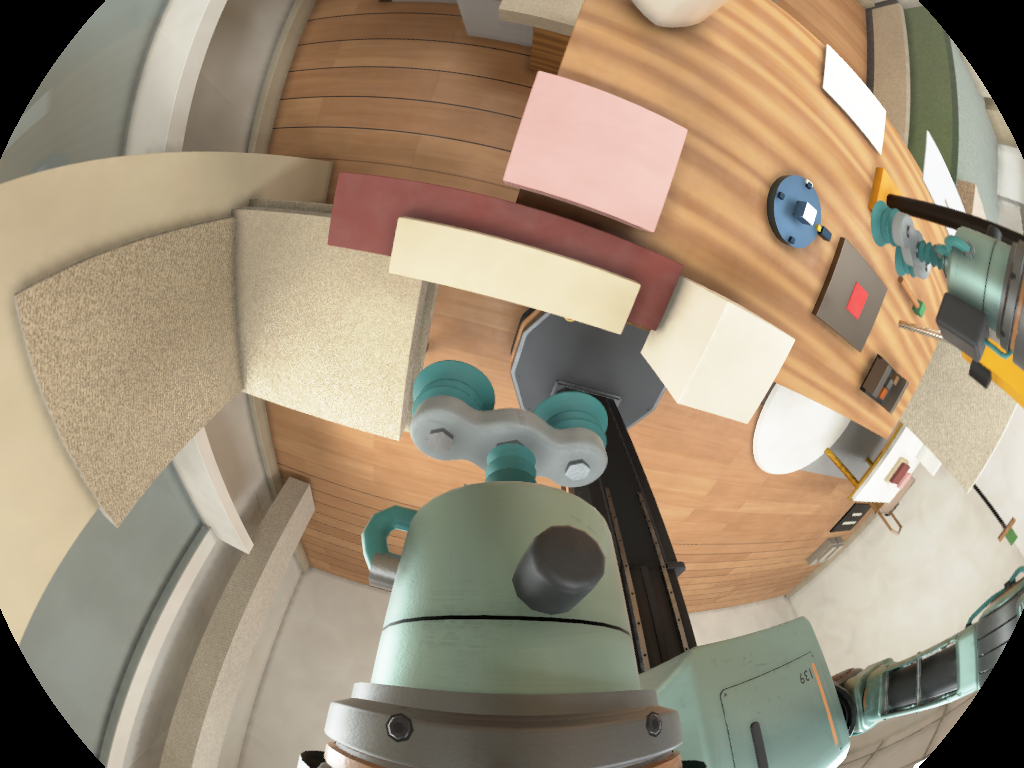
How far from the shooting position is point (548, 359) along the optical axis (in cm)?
106.5

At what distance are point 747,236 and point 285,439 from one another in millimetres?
2110

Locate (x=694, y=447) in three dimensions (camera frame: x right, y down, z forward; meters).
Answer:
(0.964, 0.336, 1.582)

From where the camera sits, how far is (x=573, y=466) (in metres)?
0.111

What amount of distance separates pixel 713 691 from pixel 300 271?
3.338ft

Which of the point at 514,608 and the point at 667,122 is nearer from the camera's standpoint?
the point at 514,608

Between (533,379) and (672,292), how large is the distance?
0.722 m

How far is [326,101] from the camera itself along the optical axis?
2.655 feet

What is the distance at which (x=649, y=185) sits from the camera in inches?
12.15

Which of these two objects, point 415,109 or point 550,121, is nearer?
point 550,121

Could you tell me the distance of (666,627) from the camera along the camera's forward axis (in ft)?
1.425

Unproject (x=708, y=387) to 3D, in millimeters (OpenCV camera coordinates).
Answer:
(227, 4, 344)

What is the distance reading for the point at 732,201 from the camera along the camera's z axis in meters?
0.355

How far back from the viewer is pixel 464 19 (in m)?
0.603

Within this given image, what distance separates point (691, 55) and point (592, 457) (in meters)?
0.533

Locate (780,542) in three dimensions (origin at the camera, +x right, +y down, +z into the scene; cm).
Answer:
(254.1, 150.0, 222.3)

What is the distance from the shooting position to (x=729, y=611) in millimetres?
2906

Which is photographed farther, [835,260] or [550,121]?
[835,260]

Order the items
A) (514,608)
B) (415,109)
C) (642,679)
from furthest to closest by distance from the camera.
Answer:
(415,109), (642,679), (514,608)

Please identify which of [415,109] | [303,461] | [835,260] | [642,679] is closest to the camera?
[642,679]

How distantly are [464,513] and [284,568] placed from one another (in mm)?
2094

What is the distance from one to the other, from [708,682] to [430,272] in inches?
21.46

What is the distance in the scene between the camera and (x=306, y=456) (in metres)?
1.657
